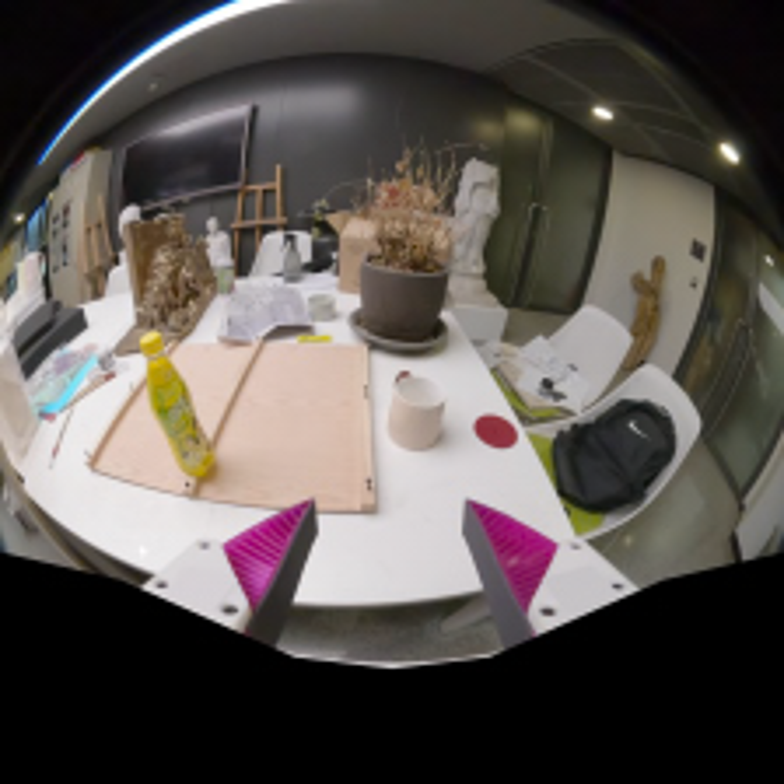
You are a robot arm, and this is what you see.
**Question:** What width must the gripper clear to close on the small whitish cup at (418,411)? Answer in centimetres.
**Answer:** 8 centimetres

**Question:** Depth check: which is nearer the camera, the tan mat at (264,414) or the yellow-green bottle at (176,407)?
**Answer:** The yellow-green bottle

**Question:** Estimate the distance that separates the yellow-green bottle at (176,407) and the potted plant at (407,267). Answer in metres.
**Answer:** 0.59 metres

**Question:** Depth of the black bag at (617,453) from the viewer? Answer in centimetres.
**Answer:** 73 centimetres

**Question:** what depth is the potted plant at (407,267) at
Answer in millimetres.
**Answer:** 702 millimetres

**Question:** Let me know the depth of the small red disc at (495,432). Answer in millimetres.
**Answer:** 569 millimetres

